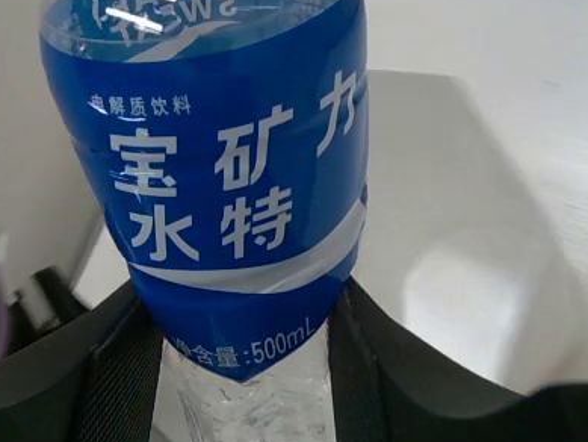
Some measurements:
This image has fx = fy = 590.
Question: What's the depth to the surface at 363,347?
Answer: 9.2 cm

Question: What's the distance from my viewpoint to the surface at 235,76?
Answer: 8.0 cm

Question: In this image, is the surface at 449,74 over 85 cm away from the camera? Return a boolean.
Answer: false

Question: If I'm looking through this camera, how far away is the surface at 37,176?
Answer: 85.1 cm

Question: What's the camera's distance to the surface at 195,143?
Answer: 8.4 cm

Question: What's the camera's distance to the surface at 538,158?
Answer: 54.2 cm

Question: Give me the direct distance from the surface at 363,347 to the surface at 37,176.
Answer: 85.6 cm

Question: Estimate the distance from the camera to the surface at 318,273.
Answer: 11.1 cm

